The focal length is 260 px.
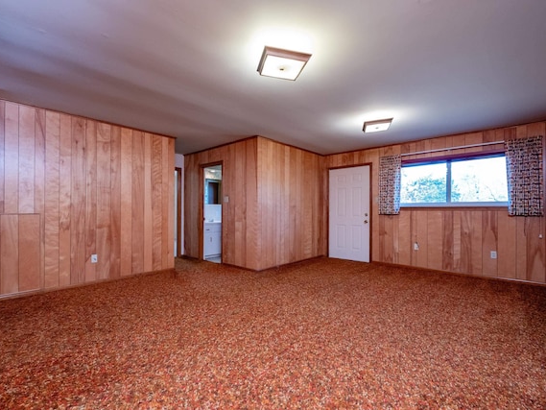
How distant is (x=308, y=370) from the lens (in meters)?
1.76

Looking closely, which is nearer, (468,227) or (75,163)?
(75,163)

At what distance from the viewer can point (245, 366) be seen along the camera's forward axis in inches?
70.1

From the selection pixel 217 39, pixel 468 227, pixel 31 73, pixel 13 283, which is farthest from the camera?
pixel 468 227

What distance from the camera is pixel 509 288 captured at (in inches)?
147

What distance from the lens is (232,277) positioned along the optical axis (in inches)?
161

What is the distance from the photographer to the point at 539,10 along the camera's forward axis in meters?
1.72

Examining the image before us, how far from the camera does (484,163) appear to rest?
172 inches

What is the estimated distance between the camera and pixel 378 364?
186 centimetres

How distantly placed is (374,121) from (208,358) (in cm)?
349

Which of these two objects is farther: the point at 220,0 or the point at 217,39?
the point at 217,39

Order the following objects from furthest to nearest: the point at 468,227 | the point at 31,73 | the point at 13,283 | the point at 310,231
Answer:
the point at 310,231, the point at 468,227, the point at 13,283, the point at 31,73

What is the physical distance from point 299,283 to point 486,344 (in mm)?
2124

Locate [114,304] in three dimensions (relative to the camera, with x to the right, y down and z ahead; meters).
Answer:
(-1.79, 1.12, 2.84)

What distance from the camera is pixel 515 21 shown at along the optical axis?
5.97 feet

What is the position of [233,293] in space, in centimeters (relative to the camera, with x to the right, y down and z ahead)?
(-52, 114, 334)

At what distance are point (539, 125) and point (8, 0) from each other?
5.99 m

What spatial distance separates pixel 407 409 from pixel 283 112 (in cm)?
316

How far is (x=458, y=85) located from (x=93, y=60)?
11.5ft

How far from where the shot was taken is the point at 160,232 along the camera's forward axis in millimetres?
4343

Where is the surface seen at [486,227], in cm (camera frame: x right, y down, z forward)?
(339, 35, 427)

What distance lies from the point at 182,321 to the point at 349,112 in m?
3.18

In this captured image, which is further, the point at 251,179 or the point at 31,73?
the point at 251,179
